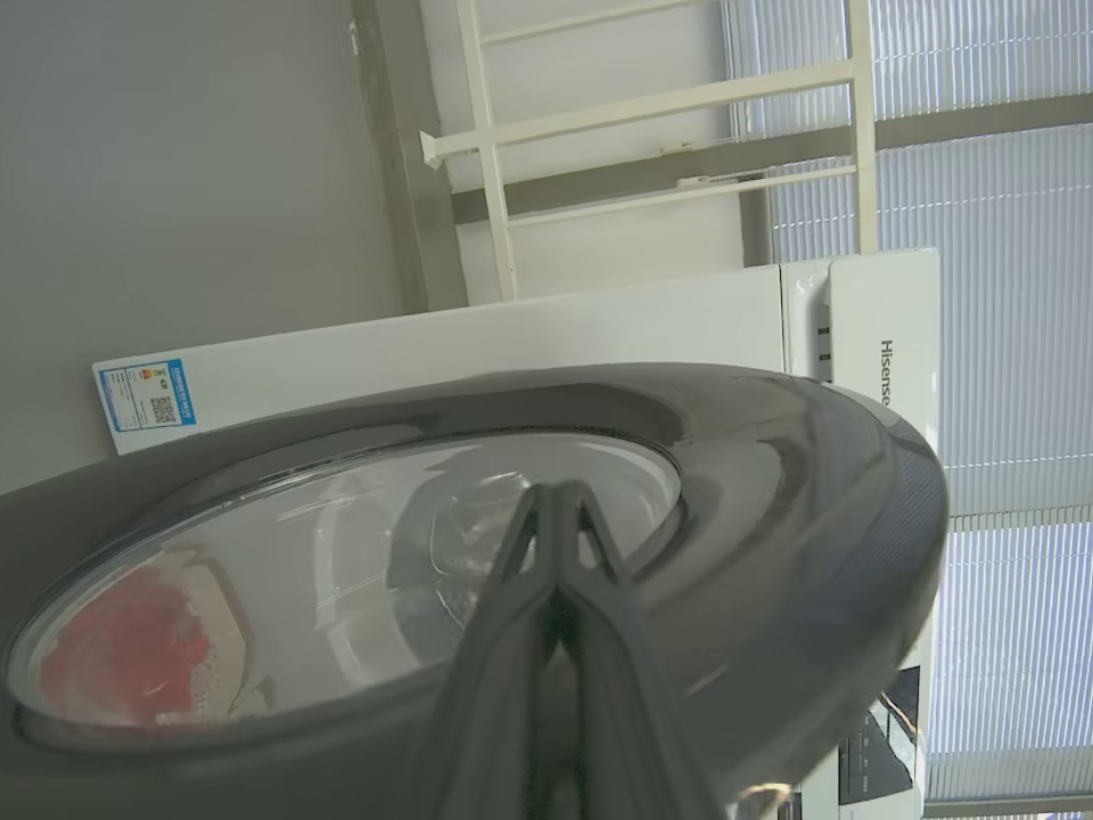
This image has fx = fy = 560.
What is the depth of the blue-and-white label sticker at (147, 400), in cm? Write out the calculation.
Actual size ≈ 6.3 cm
Edges: (142, 365), (151, 427)
Size in the image = sqrt((151 - 142)^2 + (427 - 365)^2) = 63 px
Distance from the camera = focal length * actual size / size in the image = 560 * 6.3 / 63 = 56.0 cm
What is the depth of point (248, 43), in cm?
83.7
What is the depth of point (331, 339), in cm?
49.1
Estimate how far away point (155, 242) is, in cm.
65.2
